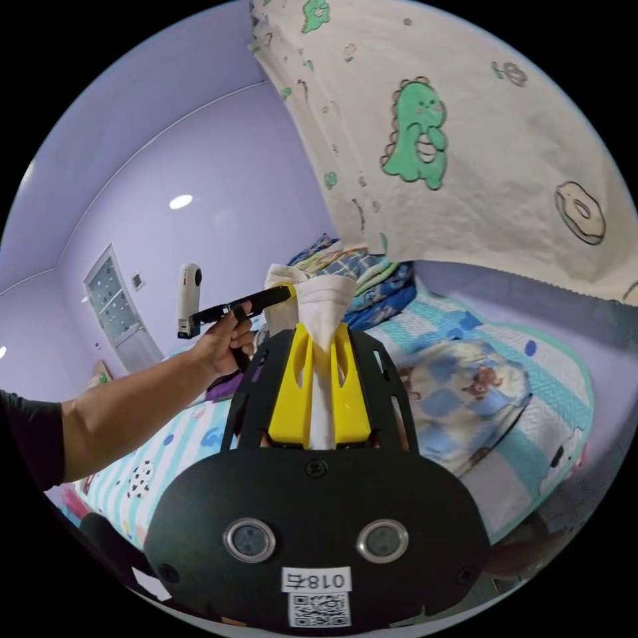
pixel (388, 280) or pixel (205, 197) nearer to camera
=> Of pixel (388, 280) and pixel (205, 197), nearest the camera position is pixel (388, 280).
Estimate the depth separation of pixel (229, 179) relative to pixel (371, 262). Give it in m.
=> Measured from the camera, pixel (229, 179) sits behind pixel (371, 262) by 0.444 m.
Camera distance of pixel (403, 304)? Give it in m.
=> From the lens, pixel (403, 304) is about 0.814 m away.
